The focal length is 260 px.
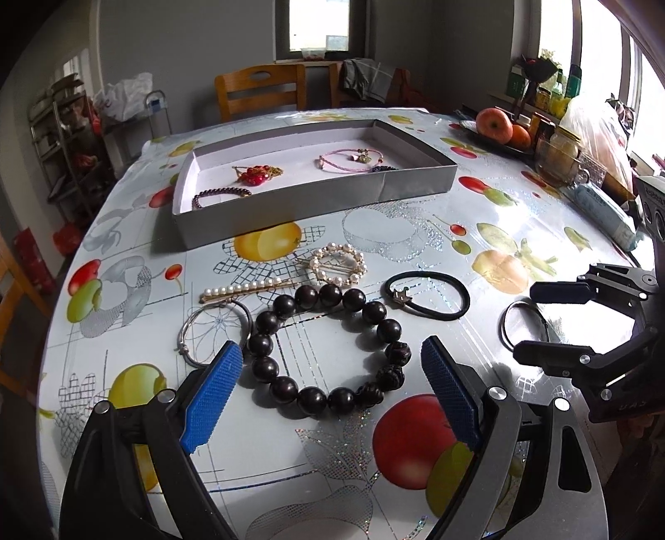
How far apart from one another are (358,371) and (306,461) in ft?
0.19

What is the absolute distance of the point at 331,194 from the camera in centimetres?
21.6

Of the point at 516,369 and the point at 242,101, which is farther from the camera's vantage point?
the point at 242,101

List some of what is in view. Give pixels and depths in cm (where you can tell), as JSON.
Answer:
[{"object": "small dark bracelet", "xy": [215, 191]}, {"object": "big dark bead bracelet", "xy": [388, 330]}, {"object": "grey tray", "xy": [316, 199], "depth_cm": 21.3}, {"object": "pink bracelet", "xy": [341, 164]}, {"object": "pearl bar clip", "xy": [249, 286], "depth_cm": 16.8}, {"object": "fruit plate", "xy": [494, 124], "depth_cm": 39.3}]

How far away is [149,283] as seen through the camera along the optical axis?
0.565ft

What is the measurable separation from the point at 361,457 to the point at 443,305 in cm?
11.0

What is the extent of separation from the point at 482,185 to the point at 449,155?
109 millimetres

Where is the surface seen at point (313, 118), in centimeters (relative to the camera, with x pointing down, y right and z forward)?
(-35.0, -4.3, 49.5)

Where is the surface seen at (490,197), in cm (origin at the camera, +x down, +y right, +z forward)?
(-9.9, 20.3, 27.5)

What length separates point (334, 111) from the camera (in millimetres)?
545

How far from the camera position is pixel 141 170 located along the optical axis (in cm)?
35.1

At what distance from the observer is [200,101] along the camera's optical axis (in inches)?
36.44

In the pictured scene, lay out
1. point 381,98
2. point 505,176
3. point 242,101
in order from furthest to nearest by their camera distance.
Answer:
point 381,98 > point 242,101 > point 505,176

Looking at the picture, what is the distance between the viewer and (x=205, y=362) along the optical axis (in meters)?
0.13

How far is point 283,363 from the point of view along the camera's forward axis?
0.443 feet

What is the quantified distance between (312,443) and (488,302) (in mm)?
152

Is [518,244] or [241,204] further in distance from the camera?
[518,244]

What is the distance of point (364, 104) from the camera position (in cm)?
106.1
